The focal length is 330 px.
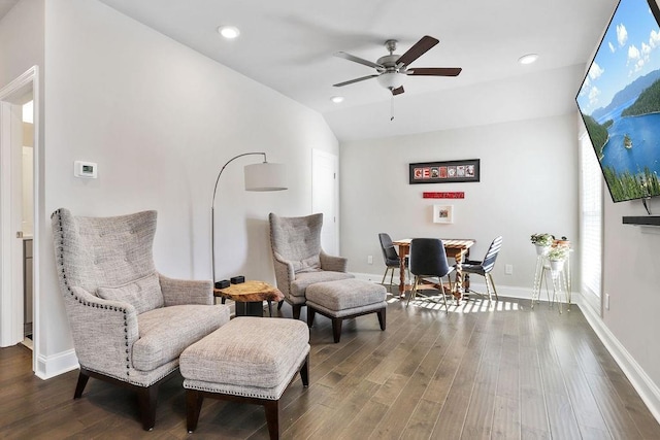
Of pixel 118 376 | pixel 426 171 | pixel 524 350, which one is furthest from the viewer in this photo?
pixel 426 171

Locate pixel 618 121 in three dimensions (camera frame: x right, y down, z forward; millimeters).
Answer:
(1635, -562, 1898)

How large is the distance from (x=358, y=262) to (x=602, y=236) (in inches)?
135

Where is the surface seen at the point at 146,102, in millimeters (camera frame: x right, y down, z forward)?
(-1556, -999, 2844)

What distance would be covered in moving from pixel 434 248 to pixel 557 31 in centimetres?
232

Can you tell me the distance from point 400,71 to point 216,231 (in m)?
2.39

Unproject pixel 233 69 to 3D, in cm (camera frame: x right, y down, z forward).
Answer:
(-107, -167, 371)

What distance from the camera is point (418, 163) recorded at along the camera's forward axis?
205 inches

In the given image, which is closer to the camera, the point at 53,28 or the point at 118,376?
the point at 118,376

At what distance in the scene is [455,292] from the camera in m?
4.34

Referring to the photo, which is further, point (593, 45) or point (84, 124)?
point (593, 45)

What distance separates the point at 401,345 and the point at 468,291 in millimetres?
2235

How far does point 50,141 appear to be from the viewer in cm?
225

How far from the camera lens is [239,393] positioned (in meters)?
1.67

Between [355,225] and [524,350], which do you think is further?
[355,225]

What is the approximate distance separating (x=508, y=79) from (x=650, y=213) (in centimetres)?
265

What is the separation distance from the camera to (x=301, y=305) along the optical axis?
337 centimetres

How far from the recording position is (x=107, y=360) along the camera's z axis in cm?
183

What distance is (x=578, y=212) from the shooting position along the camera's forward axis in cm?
420

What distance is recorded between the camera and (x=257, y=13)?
267 centimetres

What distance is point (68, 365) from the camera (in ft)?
7.76

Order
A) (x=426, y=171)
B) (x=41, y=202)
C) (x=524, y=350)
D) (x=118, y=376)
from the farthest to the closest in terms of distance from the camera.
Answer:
(x=426, y=171), (x=524, y=350), (x=41, y=202), (x=118, y=376)

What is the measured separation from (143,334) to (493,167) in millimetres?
4593
